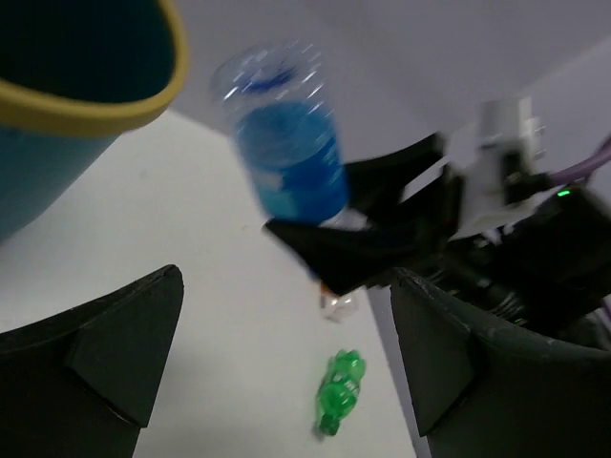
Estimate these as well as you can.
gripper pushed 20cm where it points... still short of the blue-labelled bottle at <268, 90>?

No

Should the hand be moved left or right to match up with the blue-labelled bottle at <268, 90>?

Left

